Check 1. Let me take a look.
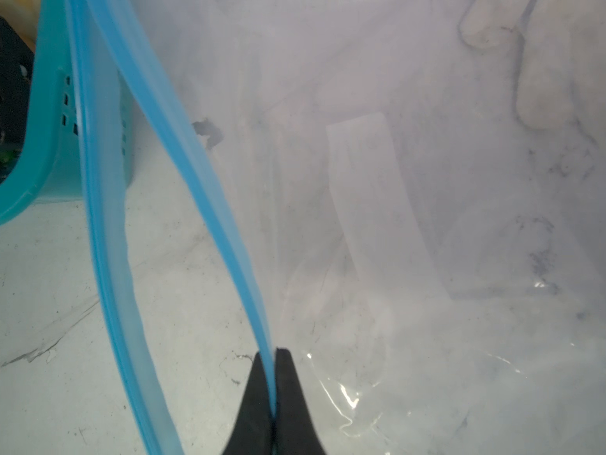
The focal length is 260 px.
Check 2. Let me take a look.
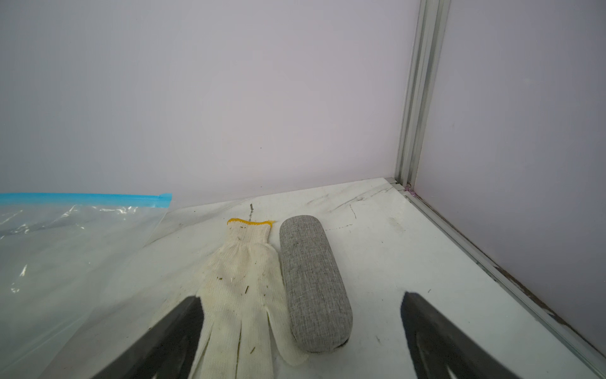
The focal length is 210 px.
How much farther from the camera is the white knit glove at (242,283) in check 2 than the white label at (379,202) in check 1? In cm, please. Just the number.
5.5
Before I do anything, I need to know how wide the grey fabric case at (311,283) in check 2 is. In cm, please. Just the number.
5.7
